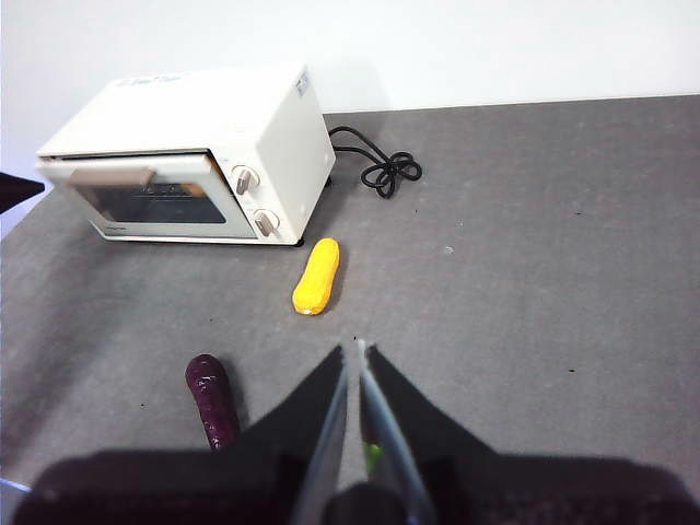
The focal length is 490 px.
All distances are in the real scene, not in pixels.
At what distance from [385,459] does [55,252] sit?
953 mm

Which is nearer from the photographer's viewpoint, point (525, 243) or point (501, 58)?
point (525, 243)

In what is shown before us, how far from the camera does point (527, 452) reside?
47.9 centimetres

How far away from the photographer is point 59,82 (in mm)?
1133

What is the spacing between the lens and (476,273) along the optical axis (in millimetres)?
640

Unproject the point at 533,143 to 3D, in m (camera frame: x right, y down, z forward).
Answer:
(0.280, -0.188, 0.794)

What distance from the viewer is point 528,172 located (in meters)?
0.750

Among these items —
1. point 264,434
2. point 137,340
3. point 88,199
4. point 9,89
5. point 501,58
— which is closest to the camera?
point 264,434

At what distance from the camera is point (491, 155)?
31.41 inches

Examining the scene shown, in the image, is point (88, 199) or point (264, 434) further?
point (88, 199)

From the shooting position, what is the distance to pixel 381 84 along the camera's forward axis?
931mm

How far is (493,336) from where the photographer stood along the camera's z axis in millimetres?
572

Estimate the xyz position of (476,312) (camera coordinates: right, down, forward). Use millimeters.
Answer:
(143, 63, 600)

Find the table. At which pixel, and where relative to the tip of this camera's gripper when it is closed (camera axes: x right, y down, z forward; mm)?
(547, 242), offset (248, -50, 515)

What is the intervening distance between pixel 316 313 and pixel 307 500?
0.565 meters

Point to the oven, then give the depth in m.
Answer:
(198, 121), 0.650 m

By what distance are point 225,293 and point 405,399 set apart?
2.140 feet

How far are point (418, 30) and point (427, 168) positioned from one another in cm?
23.8

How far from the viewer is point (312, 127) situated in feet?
2.423
